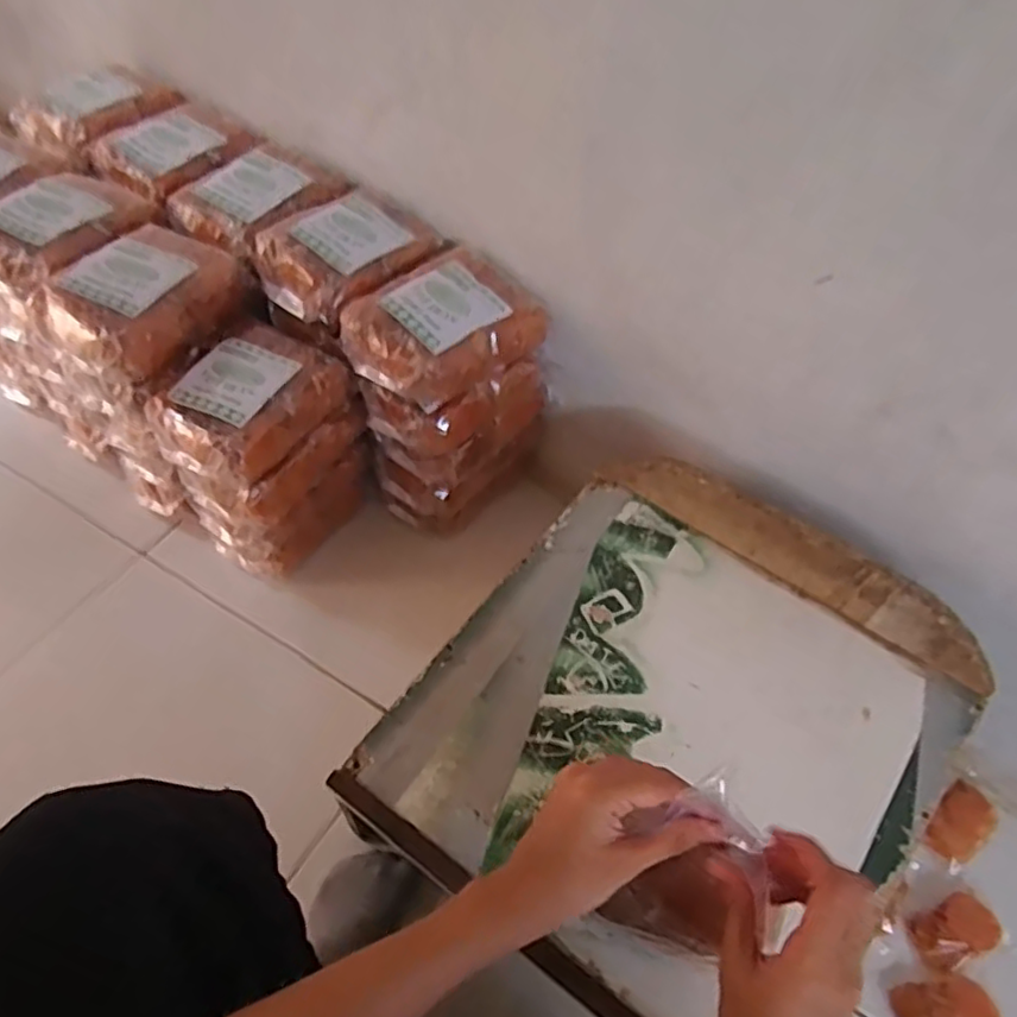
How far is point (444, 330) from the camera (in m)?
0.723
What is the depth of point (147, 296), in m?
0.731
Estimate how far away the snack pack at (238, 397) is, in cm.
76.1
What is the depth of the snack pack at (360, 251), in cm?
79.4
